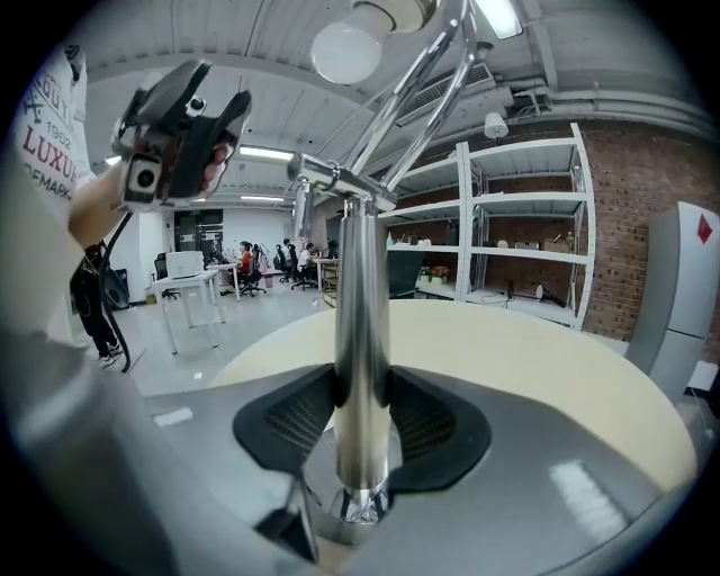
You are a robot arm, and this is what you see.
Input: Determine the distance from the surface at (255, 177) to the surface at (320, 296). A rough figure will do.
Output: 3262 mm
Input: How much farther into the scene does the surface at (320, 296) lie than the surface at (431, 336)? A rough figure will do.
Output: 2928 mm
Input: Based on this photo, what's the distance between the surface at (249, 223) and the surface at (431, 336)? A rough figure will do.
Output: 5873 mm
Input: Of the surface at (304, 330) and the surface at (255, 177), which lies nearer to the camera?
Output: The surface at (304, 330)
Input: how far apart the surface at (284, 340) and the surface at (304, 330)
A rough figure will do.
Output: 65 mm
